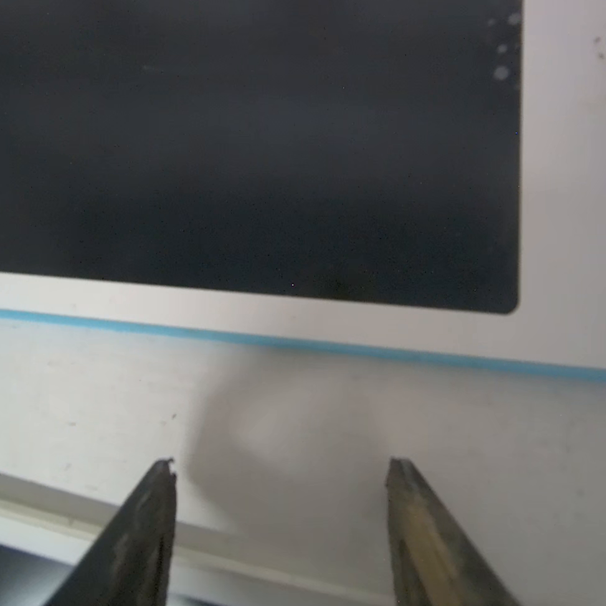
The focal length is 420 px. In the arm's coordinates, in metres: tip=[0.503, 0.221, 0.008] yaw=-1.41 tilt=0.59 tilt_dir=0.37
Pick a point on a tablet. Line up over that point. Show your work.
Tablet: pixel (233, 104)
Spot straight below the gripper: (272, 486)
Gap right in the image ≈ -0.010 m
Gap up in the image ≈ 0.084 m
Image right, in the arm's axes = (cos(yaw), sin(yaw)) = (cos(-1.41), sin(-1.41)) = (0.160, -0.987)
Image up, in the arm's axes = (-sin(yaw), cos(yaw)) = (0.987, 0.160)
Move = gap right * image right + gap up * image up = -0.010 * (0.160, -0.987) + 0.084 * (0.987, 0.160) = (0.081, 0.023) m
Target = tip + move = (0.503, 0.221) + (0.081, 0.023) = (0.584, 0.244) m
Distance to move = sqrt(0.081^2 + 0.023^2) = 0.084 m
Lined up before the move (within 0.02 m)? 0.084 >= 0.02, so no
